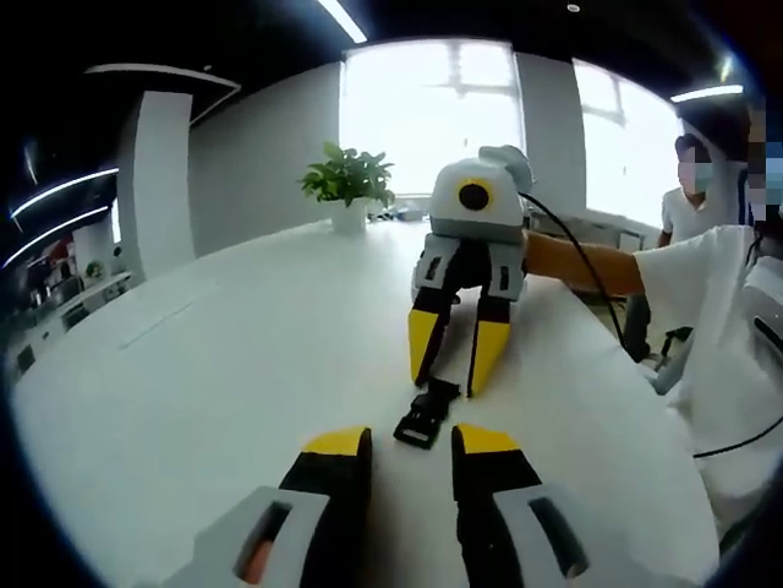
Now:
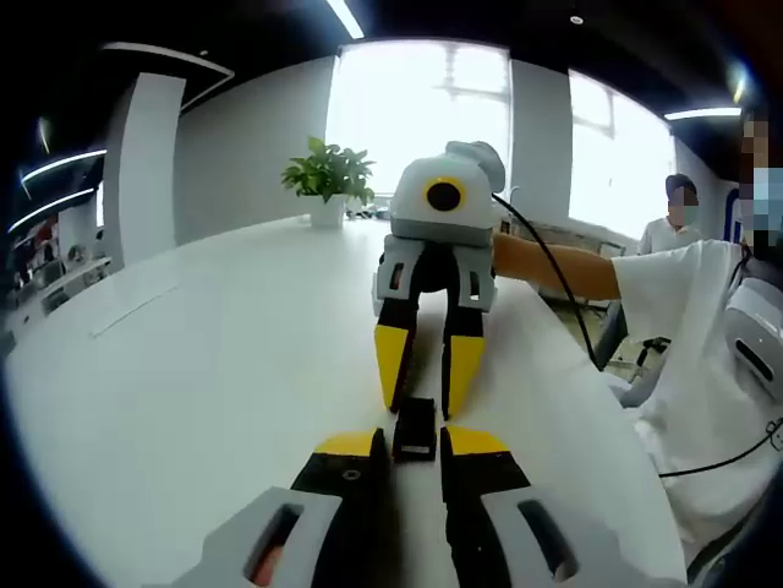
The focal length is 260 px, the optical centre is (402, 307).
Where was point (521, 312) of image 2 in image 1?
[551, 303]
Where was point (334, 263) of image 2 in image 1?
[362, 265]
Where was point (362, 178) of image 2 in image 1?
[382, 180]
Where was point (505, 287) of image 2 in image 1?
[536, 281]
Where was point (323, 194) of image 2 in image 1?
[345, 198]
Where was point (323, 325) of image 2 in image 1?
[360, 323]
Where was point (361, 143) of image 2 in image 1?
[375, 145]
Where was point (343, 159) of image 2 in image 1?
[361, 163]
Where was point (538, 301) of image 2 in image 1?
[569, 294]
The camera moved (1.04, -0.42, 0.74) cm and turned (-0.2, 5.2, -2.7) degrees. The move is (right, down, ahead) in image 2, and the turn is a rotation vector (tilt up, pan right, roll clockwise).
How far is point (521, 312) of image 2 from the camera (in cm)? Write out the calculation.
Match in image 1: (551, 303)
Lens distortion: too large to triangulate
Depth ≈ 27.3 cm
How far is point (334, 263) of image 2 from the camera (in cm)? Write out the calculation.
Match in image 1: (362, 265)
Lens distortion: small
Without the rotation = (362, 265) rotated by (0.2, -5.2, 2.7) degrees = (340, 261)
Parallax in x = 340 - 334 = 6 px, too small to triangulate
Depth ≈ 42.2 cm
